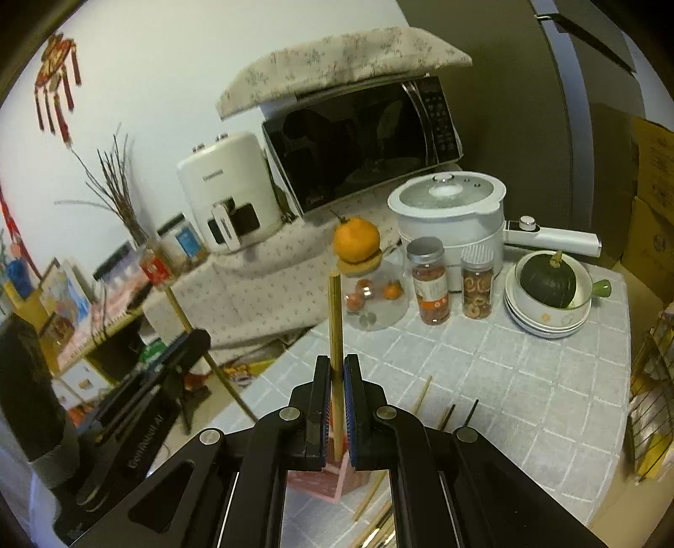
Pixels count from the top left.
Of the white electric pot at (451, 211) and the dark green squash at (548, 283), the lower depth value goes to the dark green squash.
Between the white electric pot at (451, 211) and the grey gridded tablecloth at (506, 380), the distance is 27 cm.
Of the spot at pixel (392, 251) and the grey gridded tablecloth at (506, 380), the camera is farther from the spot at pixel (392, 251).
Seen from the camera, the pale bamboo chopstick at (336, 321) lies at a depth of 13 cm.
